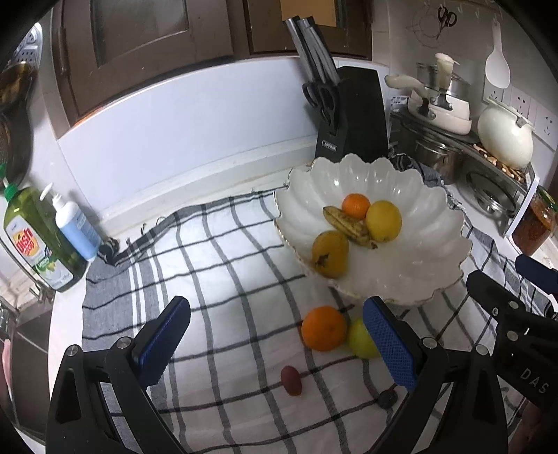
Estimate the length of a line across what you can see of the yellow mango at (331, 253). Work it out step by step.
Physical size ≈ 4.5 cm
Edge pixels: (311, 252), (348, 255)
Apparent size = √((348 - 311)² + (255 - 252)²) = 37 px
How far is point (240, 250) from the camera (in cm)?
31.7
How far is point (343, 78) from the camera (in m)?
0.276
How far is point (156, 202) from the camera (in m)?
0.384
